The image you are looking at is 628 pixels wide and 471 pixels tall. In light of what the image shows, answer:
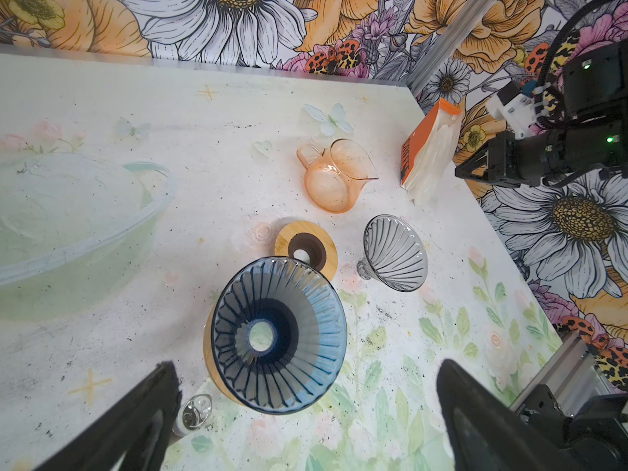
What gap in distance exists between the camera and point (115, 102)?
1.263 feet

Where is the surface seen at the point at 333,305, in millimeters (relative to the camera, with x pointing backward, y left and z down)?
(-208, -15, 50)

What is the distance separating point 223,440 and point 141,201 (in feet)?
0.941

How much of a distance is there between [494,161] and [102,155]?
55.0cm

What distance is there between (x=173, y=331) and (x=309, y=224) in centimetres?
22.0

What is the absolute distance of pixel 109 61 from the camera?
0.414 metres

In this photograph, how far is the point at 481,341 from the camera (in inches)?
19.54

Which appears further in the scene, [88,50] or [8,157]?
[88,50]

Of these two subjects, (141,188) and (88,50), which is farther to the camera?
(88,50)

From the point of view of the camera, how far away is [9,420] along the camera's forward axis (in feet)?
0.764

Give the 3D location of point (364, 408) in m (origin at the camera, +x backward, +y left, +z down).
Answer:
(-0.363, -0.067, 0.216)

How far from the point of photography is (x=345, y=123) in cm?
58.6

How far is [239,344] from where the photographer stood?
0.218 meters

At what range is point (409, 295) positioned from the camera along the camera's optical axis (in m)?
0.469

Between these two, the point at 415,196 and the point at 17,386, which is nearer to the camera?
the point at 17,386

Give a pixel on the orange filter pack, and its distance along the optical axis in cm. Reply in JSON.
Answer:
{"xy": [421, 138], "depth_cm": 53.1}

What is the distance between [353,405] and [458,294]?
0.295m

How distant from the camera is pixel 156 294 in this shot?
31.4 centimetres
